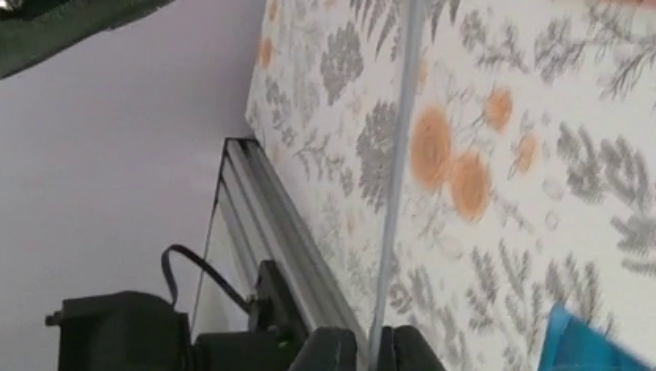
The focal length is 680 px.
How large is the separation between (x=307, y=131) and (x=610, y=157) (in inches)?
11.82

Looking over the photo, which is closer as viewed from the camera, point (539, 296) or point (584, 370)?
point (584, 370)

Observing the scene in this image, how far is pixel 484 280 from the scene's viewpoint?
0.29 meters

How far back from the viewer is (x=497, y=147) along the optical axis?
11.05 inches

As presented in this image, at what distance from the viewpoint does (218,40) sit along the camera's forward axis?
674 mm

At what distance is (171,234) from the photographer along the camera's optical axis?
75.9 centimetres

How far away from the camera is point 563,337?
239 mm

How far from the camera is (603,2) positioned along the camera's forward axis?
8.82 inches

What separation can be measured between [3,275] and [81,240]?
82 mm

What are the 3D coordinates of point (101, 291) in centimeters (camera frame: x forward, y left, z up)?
(76.3, 24.4, -11.3)

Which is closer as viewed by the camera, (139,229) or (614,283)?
(614,283)

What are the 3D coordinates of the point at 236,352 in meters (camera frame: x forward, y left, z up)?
(0.444, 0.057, -0.105)

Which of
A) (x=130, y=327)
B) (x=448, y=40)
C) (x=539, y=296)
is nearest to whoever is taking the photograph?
(x=539, y=296)

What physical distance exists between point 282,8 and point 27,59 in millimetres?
415

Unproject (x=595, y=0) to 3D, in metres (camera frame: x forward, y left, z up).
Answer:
(0.227, -0.093, 0.064)

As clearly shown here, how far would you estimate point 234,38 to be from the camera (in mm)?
677

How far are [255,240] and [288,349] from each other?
0.16m

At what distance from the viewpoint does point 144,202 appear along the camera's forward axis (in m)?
0.73

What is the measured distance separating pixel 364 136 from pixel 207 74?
33.0 cm

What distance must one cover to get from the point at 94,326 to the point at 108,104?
12.02 inches

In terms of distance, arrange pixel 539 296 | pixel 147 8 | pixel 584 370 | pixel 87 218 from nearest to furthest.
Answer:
pixel 147 8
pixel 584 370
pixel 539 296
pixel 87 218

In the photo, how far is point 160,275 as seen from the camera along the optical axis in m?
0.78
